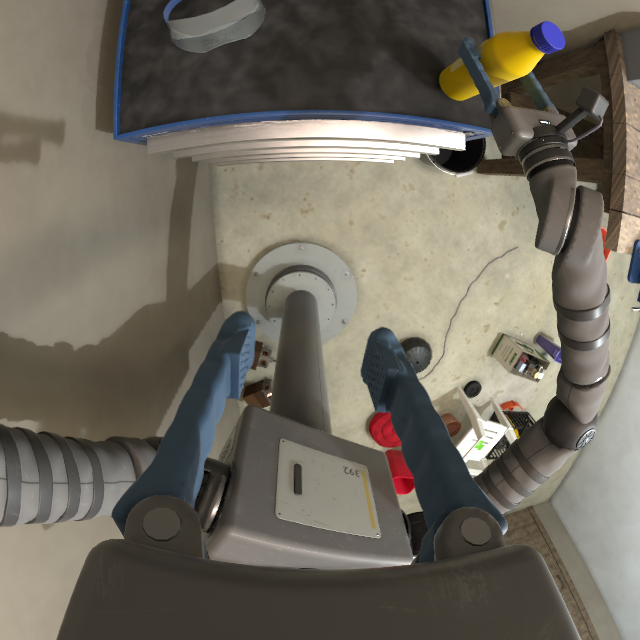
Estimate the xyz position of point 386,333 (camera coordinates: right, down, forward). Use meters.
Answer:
(0.035, 0.007, 0.166)

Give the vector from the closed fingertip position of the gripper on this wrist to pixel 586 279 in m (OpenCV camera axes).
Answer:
(0.283, -0.057, 0.077)

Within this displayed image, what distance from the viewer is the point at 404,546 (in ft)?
1.369

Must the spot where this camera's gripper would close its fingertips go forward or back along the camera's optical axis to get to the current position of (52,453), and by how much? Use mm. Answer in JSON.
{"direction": "forward", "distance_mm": 27}

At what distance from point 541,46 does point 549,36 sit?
0.053 ft

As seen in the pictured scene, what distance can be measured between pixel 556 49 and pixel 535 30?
0.029 meters

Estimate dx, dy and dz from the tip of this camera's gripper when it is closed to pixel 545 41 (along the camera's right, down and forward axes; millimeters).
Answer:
(228, -290, -2)

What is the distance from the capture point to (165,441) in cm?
8.3

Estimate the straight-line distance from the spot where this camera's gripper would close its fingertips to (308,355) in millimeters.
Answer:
734

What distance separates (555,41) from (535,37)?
2.2cm

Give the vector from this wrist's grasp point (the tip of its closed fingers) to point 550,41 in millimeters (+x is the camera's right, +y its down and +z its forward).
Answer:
(233, -290, -5)

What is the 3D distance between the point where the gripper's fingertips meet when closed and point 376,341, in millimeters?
37

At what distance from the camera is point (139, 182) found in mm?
682

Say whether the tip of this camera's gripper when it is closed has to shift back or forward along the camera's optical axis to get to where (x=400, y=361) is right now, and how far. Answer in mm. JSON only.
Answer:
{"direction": "back", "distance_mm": 26}

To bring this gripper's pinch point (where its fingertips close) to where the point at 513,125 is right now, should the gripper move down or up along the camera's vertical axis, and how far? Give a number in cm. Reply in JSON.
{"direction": "up", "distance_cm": 21.6}

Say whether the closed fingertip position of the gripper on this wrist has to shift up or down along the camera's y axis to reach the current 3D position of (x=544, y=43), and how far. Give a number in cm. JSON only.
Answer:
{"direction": "up", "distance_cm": 29.0}

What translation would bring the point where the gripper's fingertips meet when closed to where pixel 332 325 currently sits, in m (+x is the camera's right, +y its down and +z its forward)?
(0.068, 0.012, 1.426)

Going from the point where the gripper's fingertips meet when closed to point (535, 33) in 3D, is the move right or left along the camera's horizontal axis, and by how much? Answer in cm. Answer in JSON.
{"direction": "right", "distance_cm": 22.2}

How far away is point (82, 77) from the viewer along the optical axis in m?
0.366

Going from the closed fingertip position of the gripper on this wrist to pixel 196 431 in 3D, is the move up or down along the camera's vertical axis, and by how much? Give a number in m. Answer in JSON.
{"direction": "down", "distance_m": 0.020}
